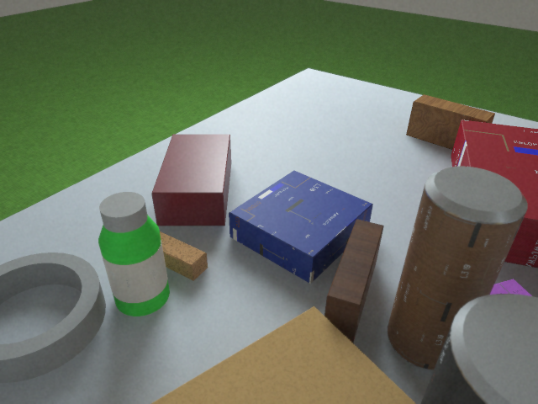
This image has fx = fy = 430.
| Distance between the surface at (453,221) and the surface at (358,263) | 0.104m |
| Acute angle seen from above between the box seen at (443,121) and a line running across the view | 40° |
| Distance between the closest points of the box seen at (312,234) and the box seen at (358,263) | 0.007m |
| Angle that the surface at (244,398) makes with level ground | 0° |
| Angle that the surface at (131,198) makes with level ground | 0° |
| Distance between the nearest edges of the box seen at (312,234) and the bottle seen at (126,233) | 0.076m |
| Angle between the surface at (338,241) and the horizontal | 89° |
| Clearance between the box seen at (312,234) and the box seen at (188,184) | 0.015m |
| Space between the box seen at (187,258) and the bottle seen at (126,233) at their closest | 0.012m |
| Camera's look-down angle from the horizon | 35° |
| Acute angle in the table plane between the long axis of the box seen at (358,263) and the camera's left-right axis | 68° |
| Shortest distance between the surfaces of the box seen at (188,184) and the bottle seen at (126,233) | 0.067m |
